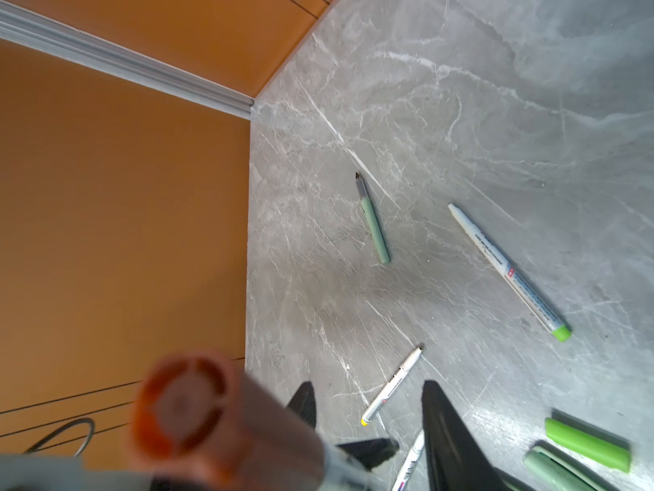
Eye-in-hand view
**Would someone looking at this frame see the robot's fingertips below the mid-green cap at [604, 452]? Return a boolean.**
false

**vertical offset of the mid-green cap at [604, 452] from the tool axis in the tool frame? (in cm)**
down by 9.3 cm

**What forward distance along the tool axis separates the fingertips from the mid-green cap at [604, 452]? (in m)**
0.033 m

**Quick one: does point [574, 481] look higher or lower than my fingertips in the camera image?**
lower

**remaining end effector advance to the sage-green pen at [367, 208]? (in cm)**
24.9 cm

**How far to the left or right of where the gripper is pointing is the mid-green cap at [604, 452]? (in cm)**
right by 14.1 cm

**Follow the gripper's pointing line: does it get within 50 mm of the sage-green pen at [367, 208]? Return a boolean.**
true

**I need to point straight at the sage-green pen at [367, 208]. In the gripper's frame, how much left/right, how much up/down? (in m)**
left by 0.004 m; down by 0.029 m

